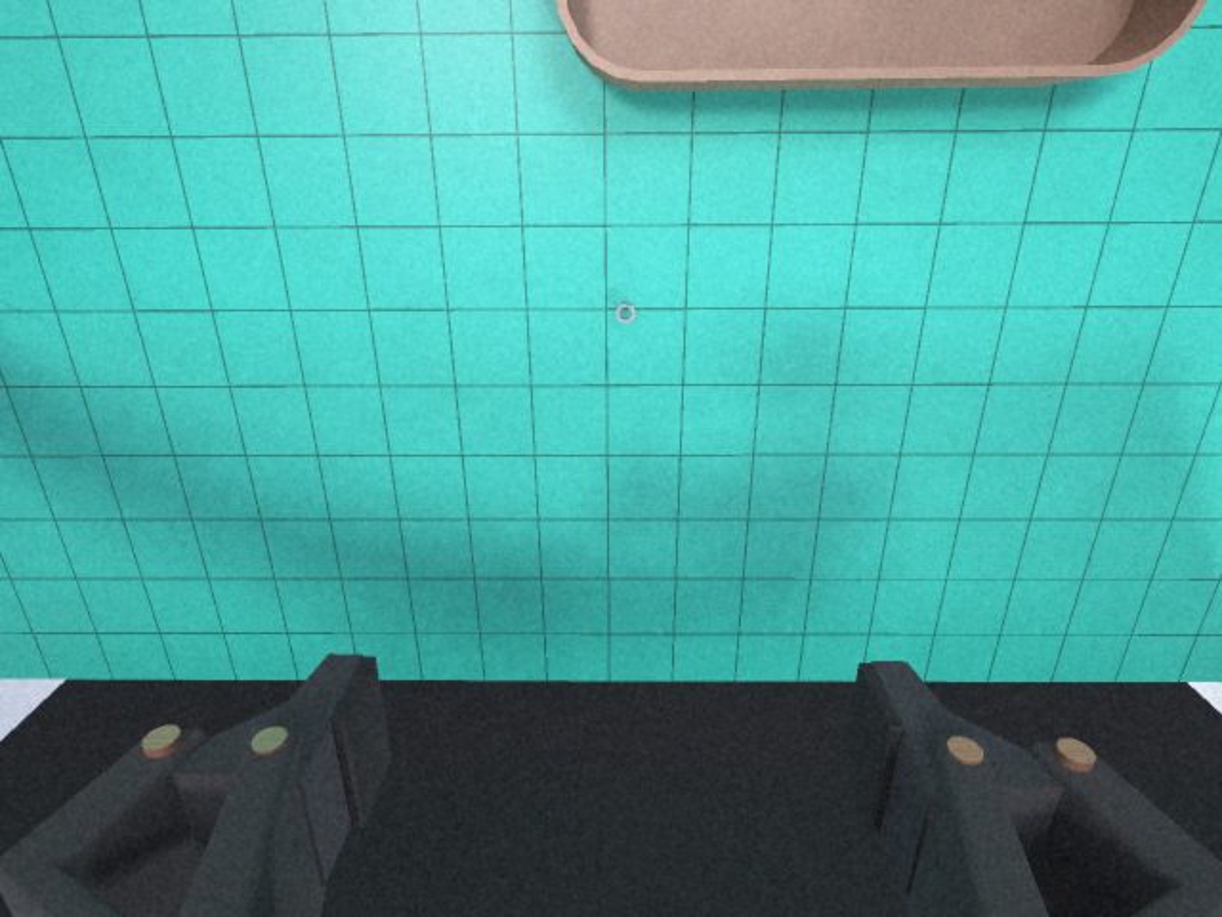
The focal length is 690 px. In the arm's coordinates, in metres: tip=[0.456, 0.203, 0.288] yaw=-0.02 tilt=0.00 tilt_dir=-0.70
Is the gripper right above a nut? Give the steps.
Nut: pixel (631, 308)
Spot straight below the gripper: (618, 340)
Error right in the image ≈ 0.007 m
Error up in the image ≈ 0.018 m
Image right, in the arm's axes = (cos(yaw), sin(yaw)) = (cos(-0.02), sin(-0.02)) = (1.000, -0.020)
Image up, in the arm's axes = (-sin(yaw), cos(yaw)) = (0.020, 1.000)
Move = error right * image right + error up * image up = 0.007 * (1.000, -0.020) + 0.018 * (0.020, 1.000) = (0.007, 0.018) m
Goal = tip + move = (0.456, 0.203) + (0.007, 0.018) = (0.463, 0.221) m
Distance to move = sqrt(0.007^2 + 0.018^2) = 0.019 m
Lined up (within 0.02 m)? 0.019 < 0.02, so yes
